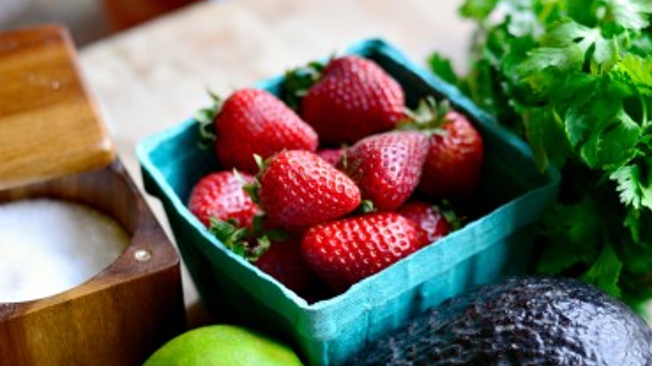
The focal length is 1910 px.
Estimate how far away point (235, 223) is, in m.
0.609
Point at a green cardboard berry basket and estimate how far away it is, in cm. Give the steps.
Location: (394, 283)
Edge pixels: (182, 259), (553, 198)
Size in pixels = √((553 − 182)² + (259 − 198)²) = 376 px
True size ≈ 12.0 cm
Depth = focal length × true size / size in pixels = 1910 × 12.0 / 376 = 61.0 cm
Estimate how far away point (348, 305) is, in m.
0.582
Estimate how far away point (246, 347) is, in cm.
58.2
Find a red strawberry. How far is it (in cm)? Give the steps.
Location: (357, 246)
Edge pixels: (308, 260), (417, 232)
Size in pixels = √((417 − 308)² + (260 − 232)²) = 113 px
True size ≈ 3.5 cm
Depth = focal length × true size / size in pixels = 1910 × 3.5 / 113 = 59.2 cm
